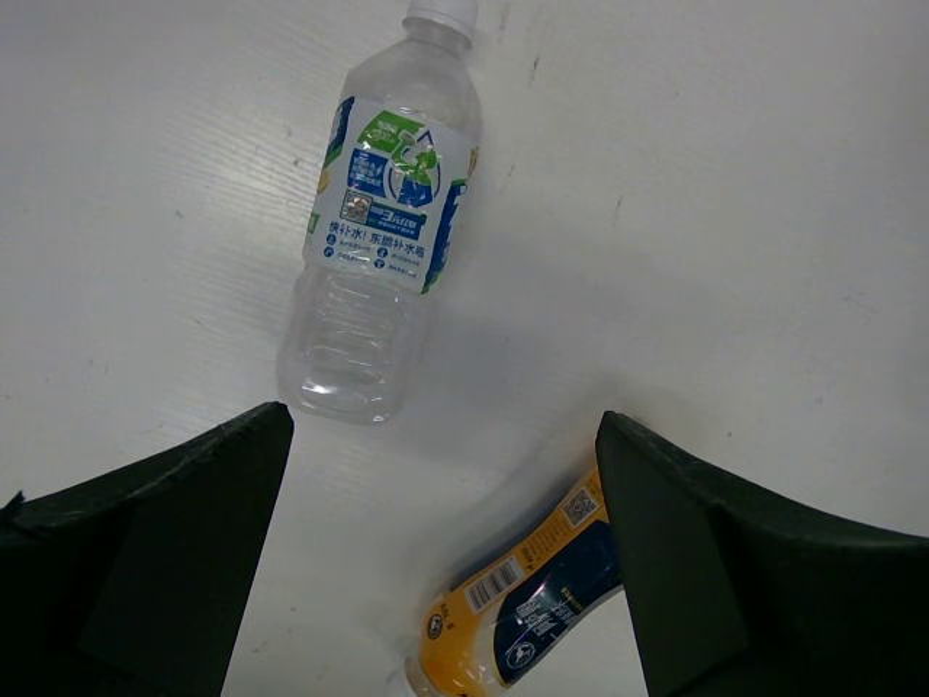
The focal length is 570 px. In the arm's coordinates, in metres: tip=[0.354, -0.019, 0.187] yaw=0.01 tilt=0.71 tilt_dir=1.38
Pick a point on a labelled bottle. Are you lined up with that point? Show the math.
Labelled bottle: pixel (401, 156)
Where the gripper would land if lowered straight down: (411, 342)
Gap right in the image ≈ -0.004 m
Gap up in the image ≈ 0.080 m
Image right, in the arm's axes = (cos(yaw), sin(yaw)) = (cos(0.01), sin(0.01)) = (1.000, 0.010)
Image up, in the arm's axes = (-sin(yaw), cos(yaw)) = (-0.010, 1.000)
Move = gap right · image right + gap up · image up = -0.004 · (1.000, 0.010) + 0.080 · (-0.010, 1.000) = (-0.005, 0.080) m
New position = tip + move = (0.354, -0.019) + (-0.005, 0.080) = (0.349, 0.061) m
Distance to move = √((-0.005)² + 0.080²) = 0.080 m
Lined up (within 0.02 m)? 0.080 ≥ 0.02, so no
